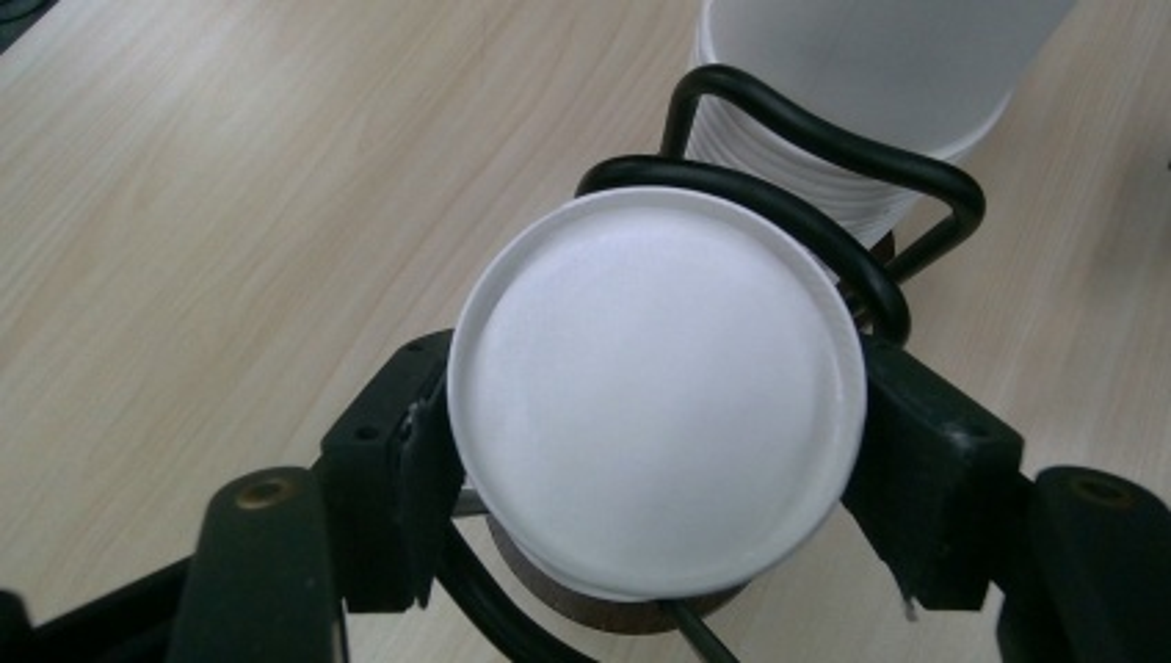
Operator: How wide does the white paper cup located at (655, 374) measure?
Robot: 5cm.
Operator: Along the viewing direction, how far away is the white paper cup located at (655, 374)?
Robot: 8cm.
